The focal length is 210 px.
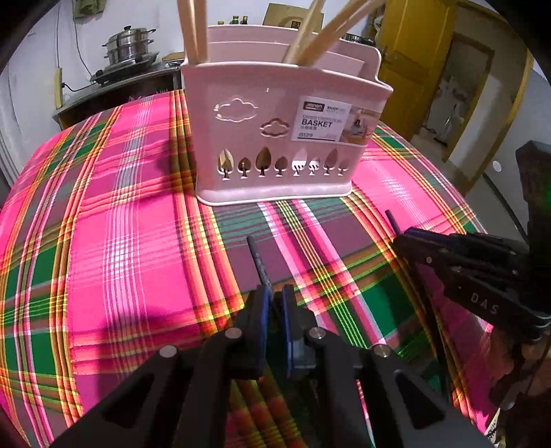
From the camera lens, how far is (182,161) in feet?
0.635

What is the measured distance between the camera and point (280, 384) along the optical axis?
9.6cm

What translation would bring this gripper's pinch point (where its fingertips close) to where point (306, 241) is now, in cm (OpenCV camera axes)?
(2.5, -3.2, 2.3)

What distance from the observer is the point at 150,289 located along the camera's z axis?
0.384 feet

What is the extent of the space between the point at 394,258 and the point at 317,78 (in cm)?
14.4

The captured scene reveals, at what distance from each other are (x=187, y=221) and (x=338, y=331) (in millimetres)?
129

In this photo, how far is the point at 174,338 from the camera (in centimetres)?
10.3

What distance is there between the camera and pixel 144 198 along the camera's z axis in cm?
15.9

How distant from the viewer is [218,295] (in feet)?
0.402

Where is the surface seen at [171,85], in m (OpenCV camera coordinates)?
(-0.484, -0.727, 0.739)

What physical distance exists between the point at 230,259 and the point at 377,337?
111mm

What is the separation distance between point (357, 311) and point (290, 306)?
2.27 inches

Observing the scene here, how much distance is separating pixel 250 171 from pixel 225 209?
36mm

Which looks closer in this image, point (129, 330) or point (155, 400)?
point (155, 400)

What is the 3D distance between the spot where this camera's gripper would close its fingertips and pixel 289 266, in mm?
22

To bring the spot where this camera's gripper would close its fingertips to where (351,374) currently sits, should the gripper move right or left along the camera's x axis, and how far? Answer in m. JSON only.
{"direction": "right", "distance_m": 0.026}

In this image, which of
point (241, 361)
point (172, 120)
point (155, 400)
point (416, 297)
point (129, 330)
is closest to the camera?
point (155, 400)

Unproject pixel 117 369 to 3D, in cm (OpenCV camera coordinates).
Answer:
(-9.3, 8.0, 8.3)

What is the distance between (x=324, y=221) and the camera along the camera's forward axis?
0.166 metres

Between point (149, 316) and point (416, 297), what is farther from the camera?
point (416, 297)

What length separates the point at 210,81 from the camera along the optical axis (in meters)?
0.088

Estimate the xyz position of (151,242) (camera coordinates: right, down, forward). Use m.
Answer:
(-0.087, 0.004, 0.136)

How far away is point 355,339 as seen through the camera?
0.375 ft

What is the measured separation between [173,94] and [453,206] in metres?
0.542

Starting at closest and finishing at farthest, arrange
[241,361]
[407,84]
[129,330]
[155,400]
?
1. [155,400]
2. [241,361]
3. [129,330]
4. [407,84]

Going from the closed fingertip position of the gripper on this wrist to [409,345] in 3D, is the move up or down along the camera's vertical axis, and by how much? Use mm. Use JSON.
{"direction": "down", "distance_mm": 42}

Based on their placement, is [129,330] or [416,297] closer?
[129,330]
